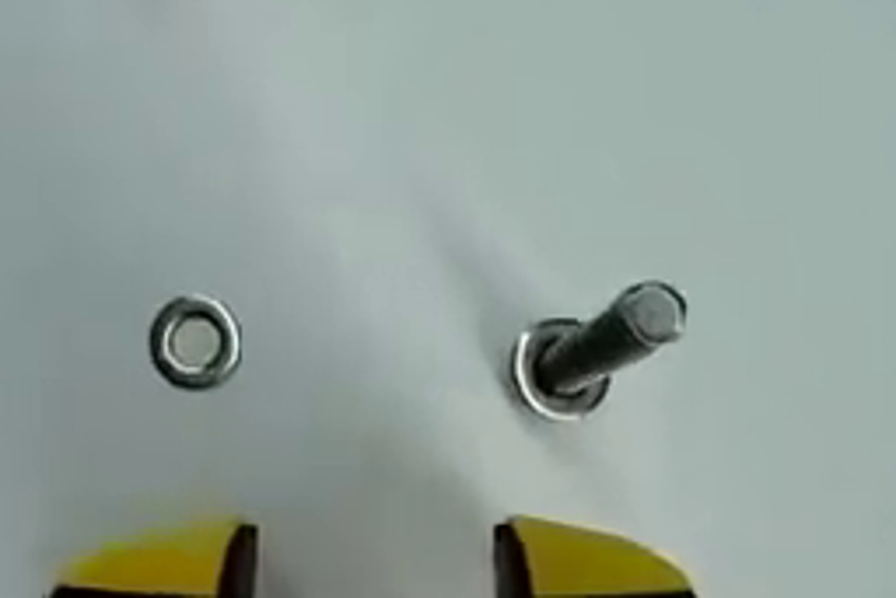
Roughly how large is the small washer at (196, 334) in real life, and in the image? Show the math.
Real size ≈ 2.0 cm
Edge pixels: (196, 295), (196, 389)
Size in the image = 389 − 295 = 94 px
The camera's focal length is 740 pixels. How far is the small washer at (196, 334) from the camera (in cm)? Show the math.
Distance from the camera = focal length × real size / size in the image = 740 × 2.0 / 94 = 15.7 cm
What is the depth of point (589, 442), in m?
0.138
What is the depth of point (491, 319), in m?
0.149
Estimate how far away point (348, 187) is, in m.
0.160
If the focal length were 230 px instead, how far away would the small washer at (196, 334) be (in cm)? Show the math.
Distance from the camera = focal length × real size / size in the image = 230 × 2.0 / 94 = 4.9 cm
